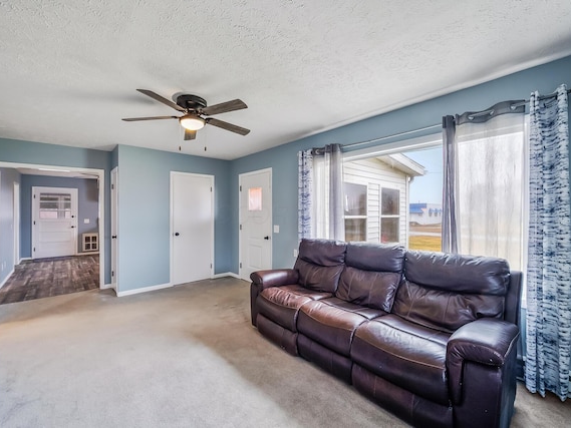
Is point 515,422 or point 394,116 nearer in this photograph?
point 515,422

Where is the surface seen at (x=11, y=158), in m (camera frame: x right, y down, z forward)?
(-4.04, -0.82, 3.99)

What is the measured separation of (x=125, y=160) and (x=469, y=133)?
4.58 m

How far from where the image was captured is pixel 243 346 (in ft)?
8.94

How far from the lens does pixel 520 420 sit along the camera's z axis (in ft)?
5.81

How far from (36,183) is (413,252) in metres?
9.37

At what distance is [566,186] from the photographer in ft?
6.26

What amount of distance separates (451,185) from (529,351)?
53.1 inches

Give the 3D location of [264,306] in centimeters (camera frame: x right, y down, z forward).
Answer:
(-22, 95, 286)

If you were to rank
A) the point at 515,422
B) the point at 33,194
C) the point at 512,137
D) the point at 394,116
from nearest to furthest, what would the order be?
1. the point at 515,422
2. the point at 512,137
3. the point at 394,116
4. the point at 33,194

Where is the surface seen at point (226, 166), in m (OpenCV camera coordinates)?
(-1.22, -0.97, 5.67)

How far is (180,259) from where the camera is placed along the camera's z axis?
504cm

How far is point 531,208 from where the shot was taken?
206 cm

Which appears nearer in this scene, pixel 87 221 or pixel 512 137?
pixel 512 137

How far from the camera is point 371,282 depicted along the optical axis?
2609 mm

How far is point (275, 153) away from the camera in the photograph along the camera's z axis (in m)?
4.64

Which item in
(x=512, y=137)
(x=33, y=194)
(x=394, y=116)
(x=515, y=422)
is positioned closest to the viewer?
(x=515, y=422)

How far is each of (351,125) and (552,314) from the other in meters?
2.55

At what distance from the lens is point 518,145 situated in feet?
7.09

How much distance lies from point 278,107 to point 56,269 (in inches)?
256

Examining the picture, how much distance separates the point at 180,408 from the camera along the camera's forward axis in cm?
187

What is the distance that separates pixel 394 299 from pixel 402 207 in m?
2.37

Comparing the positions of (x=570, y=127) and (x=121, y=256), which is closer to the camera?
(x=570, y=127)
